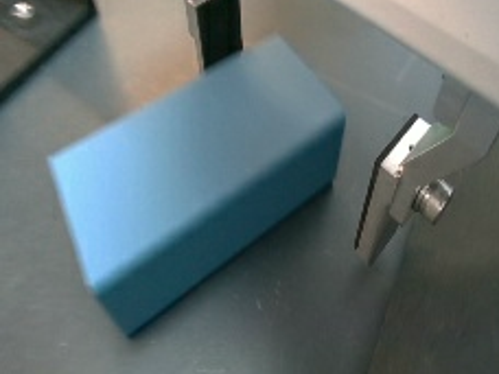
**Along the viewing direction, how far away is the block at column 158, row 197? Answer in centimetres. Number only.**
11.4

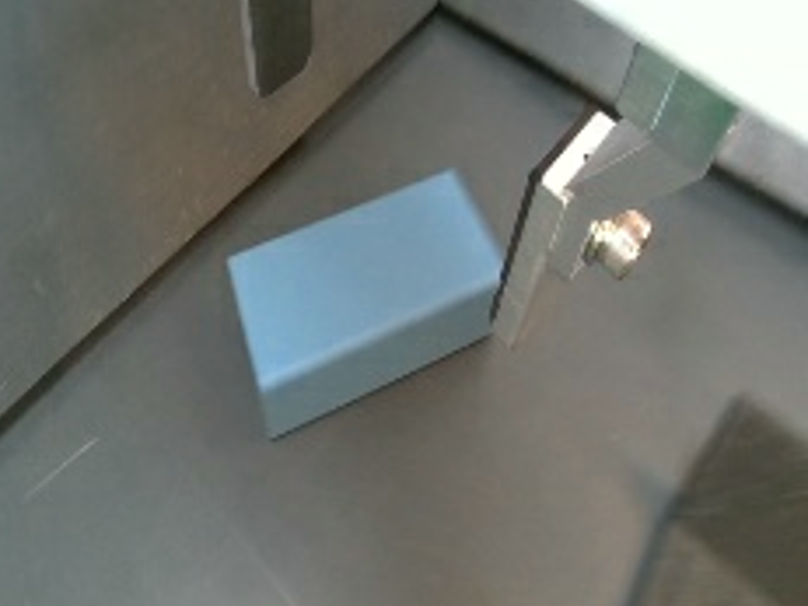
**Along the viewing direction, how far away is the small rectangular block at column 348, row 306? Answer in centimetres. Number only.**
20.5

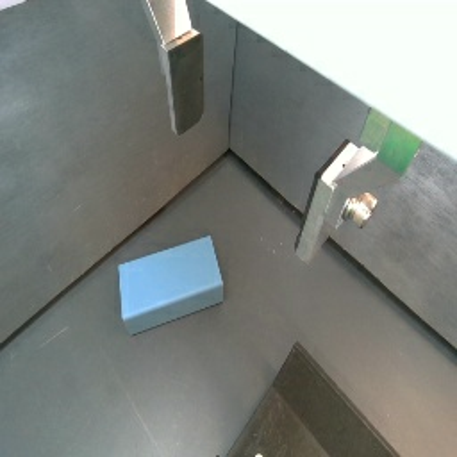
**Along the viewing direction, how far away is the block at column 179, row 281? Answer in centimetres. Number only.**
28.3

